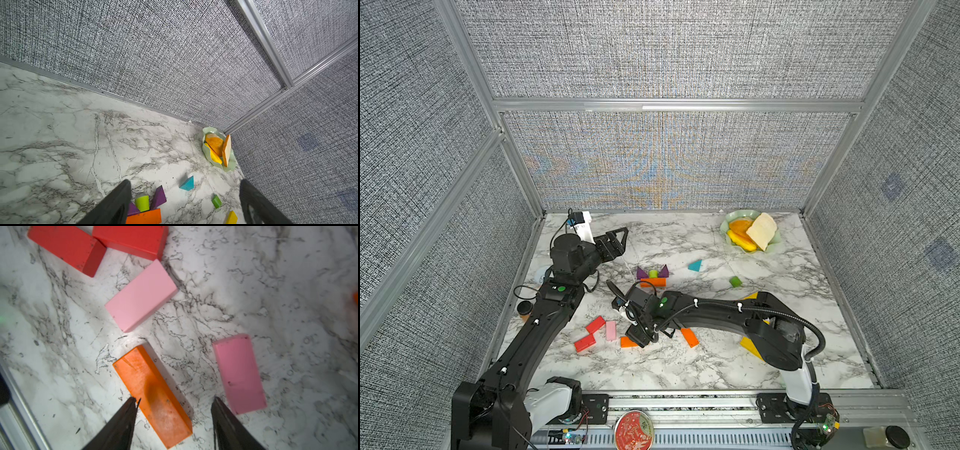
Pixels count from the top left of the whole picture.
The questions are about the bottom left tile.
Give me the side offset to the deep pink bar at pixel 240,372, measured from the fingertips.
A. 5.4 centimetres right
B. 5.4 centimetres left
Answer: A
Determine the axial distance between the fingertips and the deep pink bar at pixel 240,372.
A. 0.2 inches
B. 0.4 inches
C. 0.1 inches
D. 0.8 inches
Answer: D
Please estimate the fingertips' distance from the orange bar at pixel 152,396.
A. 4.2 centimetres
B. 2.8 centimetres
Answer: B
